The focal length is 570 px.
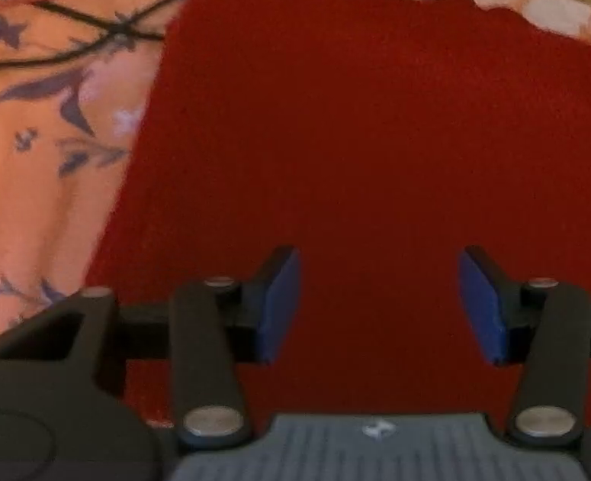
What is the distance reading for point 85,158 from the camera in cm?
24.6

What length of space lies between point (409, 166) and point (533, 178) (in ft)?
0.20

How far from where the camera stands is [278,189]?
0.22 meters

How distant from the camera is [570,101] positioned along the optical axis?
0.27 metres

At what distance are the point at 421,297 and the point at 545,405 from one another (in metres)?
0.14

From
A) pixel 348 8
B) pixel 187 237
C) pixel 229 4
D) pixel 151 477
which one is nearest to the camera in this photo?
pixel 151 477

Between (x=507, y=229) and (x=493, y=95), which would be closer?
(x=507, y=229)

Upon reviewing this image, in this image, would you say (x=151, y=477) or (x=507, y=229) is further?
(x=507, y=229)

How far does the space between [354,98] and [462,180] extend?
6.1 cm

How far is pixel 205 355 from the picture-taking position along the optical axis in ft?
0.27

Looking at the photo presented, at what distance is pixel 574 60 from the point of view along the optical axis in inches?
11.16

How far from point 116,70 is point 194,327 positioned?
21.5 cm

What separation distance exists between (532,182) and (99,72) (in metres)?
0.21

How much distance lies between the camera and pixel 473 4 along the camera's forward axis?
28.3 centimetres

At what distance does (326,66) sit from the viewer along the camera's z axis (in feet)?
0.83

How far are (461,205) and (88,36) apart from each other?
0.20 m

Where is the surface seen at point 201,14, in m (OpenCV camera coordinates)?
(-0.045, -0.100, 0.241)

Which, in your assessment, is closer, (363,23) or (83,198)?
(83,198)

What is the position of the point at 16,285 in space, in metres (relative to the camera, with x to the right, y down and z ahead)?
(-0.116, 0.024, 0.217)

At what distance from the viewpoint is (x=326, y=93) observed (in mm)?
243

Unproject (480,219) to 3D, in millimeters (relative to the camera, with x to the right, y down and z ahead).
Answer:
(75, -7, 222)

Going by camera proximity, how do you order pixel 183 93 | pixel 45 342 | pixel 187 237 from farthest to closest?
pixel 183 93 > pixel 187 237 > pixel 45 342

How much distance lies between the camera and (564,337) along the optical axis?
80 millimetres
